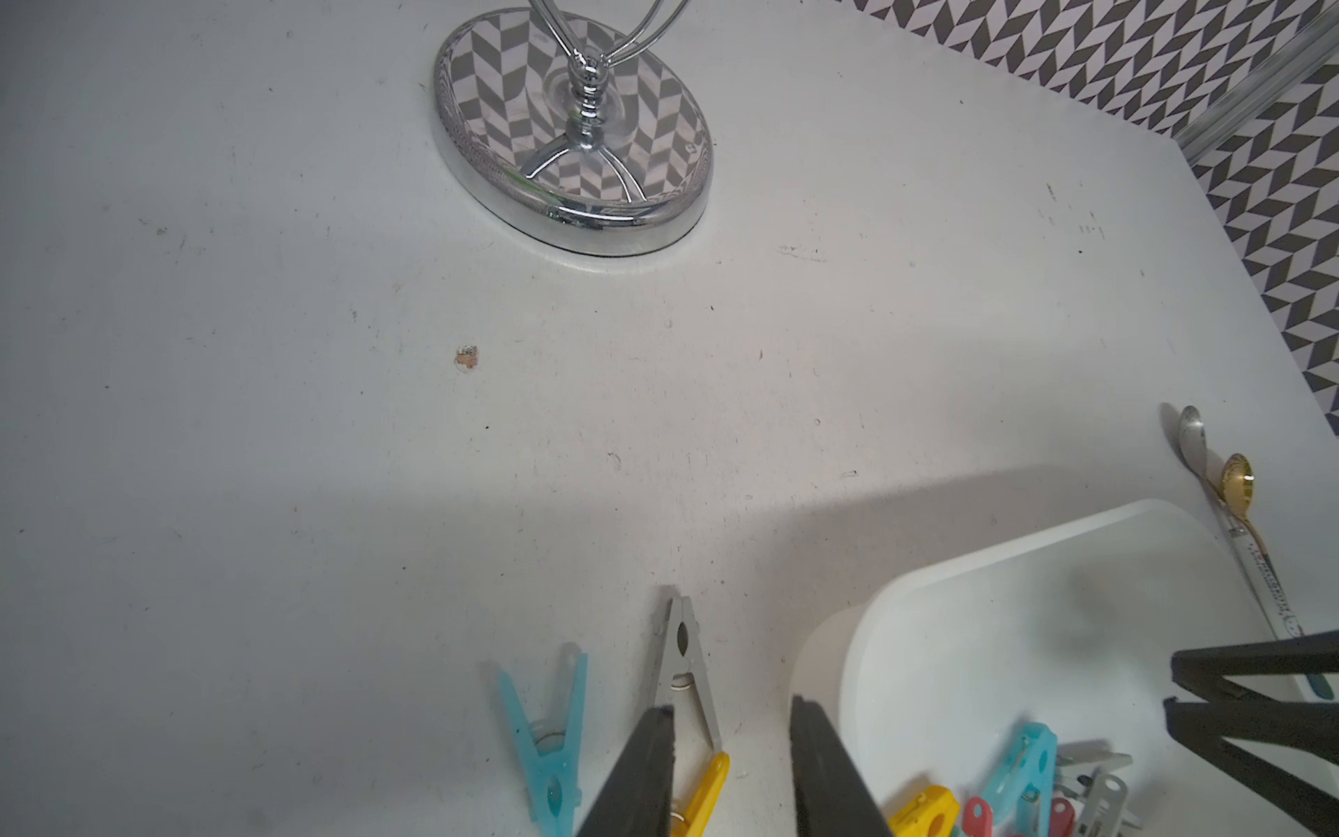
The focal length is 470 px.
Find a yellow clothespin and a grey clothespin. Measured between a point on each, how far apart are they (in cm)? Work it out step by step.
Yellow clothespin: at (704, 806), depth ~ 17.3 cm
Grey clothespin: at (681, 672), depth ~ 19.1 cm
Difference in the image plane ~ 3.9 cm
Depth difference = 19.1 - 17.3 = 1.8 cm
Distance = sqrt(difference in the image plane**2 + depth difference**2) = sqrt(3.9**2 + 1.8**2) = 4.3 cm
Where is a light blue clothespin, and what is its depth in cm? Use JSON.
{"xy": [1020, 782], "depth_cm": 21.8}
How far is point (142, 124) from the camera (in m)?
0.202
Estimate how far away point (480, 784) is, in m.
0.160
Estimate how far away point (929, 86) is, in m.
0.460
